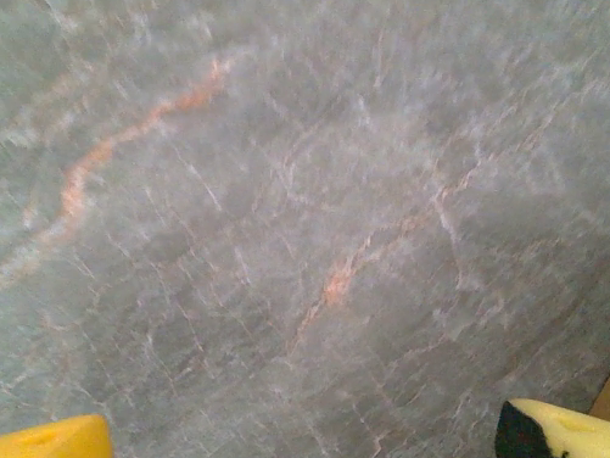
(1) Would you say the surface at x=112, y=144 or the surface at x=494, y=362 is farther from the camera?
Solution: The surface at x=494, y=362
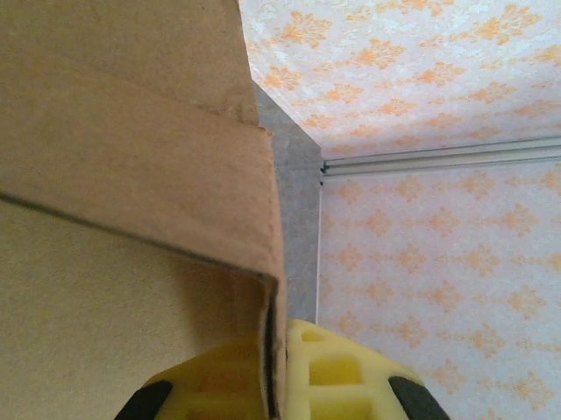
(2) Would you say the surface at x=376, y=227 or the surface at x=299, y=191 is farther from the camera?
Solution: The surface at x=376, y=227
